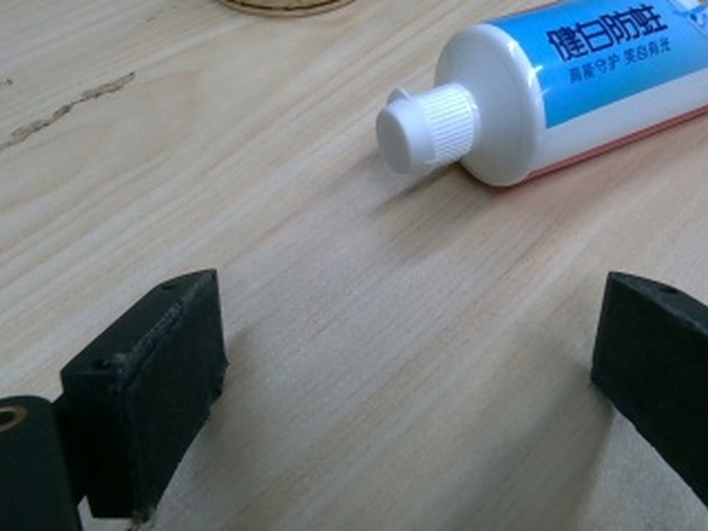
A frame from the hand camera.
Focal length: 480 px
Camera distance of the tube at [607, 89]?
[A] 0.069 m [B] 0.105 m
B
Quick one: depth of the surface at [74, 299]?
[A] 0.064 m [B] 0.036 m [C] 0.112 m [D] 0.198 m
C
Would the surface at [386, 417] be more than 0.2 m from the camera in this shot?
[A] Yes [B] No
B
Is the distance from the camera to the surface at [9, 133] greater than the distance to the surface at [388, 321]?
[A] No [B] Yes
B
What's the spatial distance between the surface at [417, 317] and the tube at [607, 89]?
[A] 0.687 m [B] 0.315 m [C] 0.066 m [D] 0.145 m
C
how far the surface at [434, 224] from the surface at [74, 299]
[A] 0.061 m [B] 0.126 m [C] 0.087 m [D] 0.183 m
C
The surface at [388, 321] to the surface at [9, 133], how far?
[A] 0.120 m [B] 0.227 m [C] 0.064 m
A
